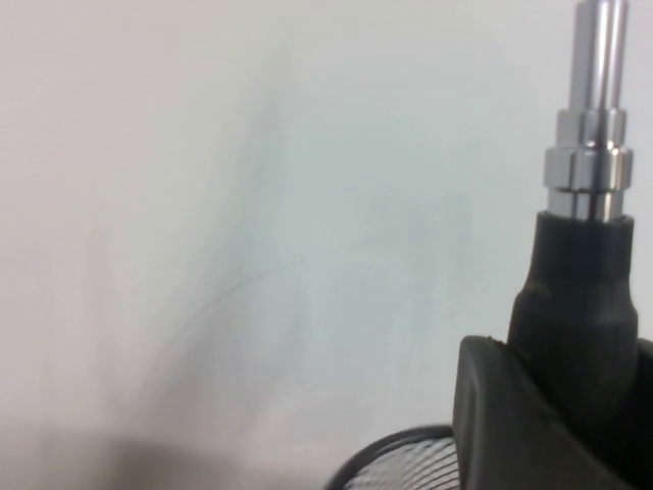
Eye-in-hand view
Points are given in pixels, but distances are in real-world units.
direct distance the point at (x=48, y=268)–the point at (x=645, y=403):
0.212 m.
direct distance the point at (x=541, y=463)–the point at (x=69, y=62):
0.214 m.
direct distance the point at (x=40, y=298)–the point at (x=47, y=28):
0.101 m.
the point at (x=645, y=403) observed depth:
0.104 m.
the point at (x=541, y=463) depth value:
0.068 m.
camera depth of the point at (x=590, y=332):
0.105 m.
